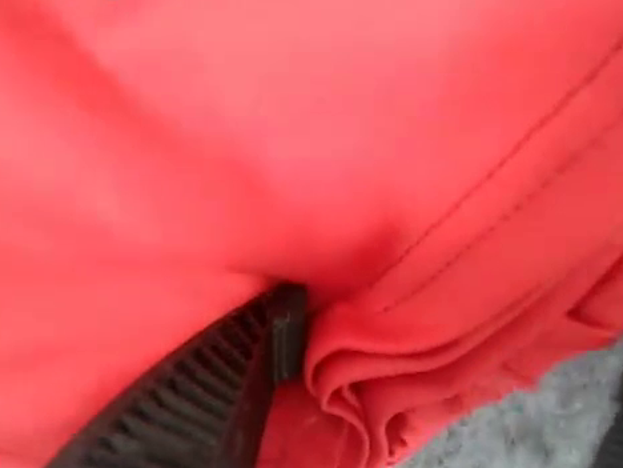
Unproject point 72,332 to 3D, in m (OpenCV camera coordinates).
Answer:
(-0.044, 0.018, 0.116)

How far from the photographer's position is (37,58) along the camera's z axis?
98mm

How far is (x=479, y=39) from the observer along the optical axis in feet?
0.321

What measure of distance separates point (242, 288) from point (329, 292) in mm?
16

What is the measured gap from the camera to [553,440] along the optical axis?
0.443 ft

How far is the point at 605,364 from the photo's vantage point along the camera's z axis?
0.129 metres

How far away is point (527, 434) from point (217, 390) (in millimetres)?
77

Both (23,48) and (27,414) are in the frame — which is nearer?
(23,48)

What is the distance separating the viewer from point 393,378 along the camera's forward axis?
11.4 centimetres

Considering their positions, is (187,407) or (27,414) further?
(27,414)

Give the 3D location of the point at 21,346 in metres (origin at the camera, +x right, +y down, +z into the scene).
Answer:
(-0.053, 0.021, 0.116)

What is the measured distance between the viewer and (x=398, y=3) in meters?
0.096

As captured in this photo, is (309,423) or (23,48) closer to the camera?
(23,48)

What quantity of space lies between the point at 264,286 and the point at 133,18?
0.052 m

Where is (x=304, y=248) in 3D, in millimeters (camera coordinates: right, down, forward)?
(-1, 3, 111)

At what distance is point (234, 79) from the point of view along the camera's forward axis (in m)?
0.101

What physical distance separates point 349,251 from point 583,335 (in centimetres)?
4.6

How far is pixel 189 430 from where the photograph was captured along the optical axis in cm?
9.0

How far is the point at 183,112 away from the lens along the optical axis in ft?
0.340

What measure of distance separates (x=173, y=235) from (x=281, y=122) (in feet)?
0.092
